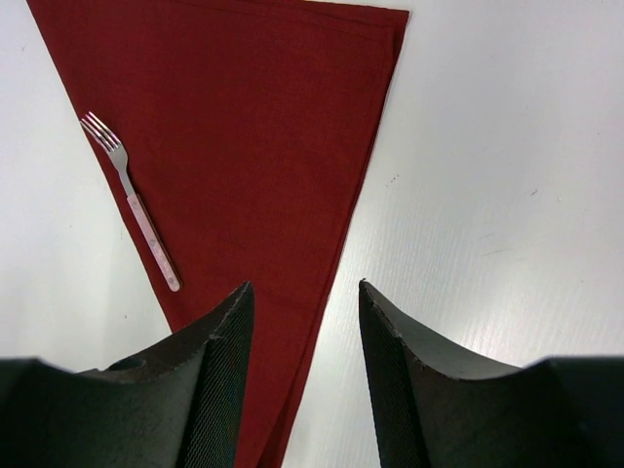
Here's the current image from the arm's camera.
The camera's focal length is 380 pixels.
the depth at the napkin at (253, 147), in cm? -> 35.9 cm
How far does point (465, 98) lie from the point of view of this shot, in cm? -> 28.9 cm
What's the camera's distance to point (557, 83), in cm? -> 26.7 cm
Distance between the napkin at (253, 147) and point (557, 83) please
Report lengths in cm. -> 24.7 cm
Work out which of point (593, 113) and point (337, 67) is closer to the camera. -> point (593, 113)
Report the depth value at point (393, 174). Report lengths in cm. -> 31.5 cm
